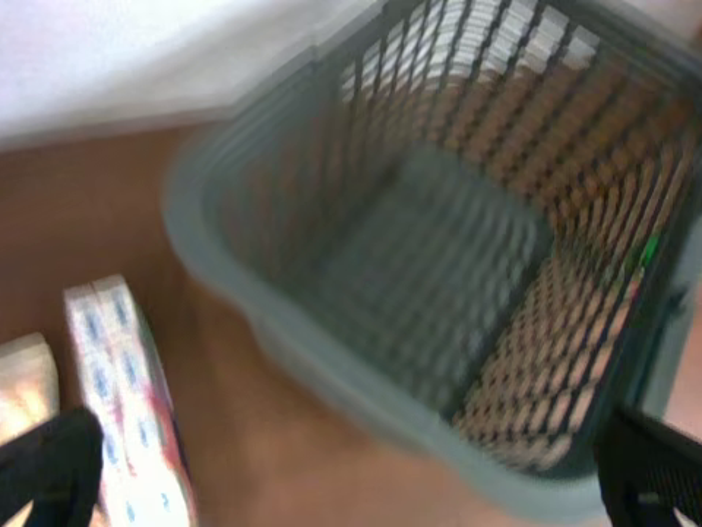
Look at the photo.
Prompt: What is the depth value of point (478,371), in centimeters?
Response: 50.8 centimeters

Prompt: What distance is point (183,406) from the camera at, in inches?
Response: 18.6 inches

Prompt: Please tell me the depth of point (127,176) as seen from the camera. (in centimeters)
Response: 57.4 centimeters

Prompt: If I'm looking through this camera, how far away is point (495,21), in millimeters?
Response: 473 millimeters

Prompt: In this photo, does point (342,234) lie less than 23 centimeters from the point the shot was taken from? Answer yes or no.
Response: No

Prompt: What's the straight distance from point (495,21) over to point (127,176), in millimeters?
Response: 447 millimeters

